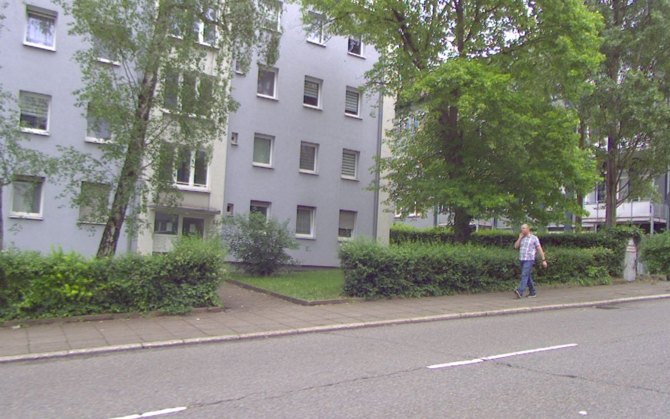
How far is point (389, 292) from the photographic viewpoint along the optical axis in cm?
1281

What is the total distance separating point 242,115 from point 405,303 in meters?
12.1

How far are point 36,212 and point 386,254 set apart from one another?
39.6 ft

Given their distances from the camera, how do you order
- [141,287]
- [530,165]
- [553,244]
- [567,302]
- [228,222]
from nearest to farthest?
[141,287], [567,302], [530,165], [553,244], [228,222]

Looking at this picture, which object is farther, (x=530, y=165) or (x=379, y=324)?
(x=530, y=165)

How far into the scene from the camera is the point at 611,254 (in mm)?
19134

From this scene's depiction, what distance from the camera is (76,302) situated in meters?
8.97

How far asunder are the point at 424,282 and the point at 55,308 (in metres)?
8.65

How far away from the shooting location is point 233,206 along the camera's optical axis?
20.6 metres

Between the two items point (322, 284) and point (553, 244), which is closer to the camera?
point (322, 284)

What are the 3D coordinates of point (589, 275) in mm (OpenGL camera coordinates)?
(8360, -2106, -17698)

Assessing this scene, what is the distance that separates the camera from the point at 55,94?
17.1m

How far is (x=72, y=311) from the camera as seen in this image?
8.89 m

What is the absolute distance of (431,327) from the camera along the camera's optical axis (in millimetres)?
9270

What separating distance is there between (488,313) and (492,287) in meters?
3.80

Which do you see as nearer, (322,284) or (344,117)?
(322,284)

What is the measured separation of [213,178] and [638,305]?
14364 mm

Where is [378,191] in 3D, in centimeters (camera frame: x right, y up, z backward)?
(202, 80, -2464)

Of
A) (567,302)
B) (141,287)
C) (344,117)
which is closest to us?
(141,287)

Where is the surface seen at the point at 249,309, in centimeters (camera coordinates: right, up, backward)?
(-179, -200, -1069)

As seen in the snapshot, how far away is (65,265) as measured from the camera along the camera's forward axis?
8.78m

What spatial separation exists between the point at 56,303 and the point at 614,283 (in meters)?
16.0

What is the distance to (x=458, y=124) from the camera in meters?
16.3
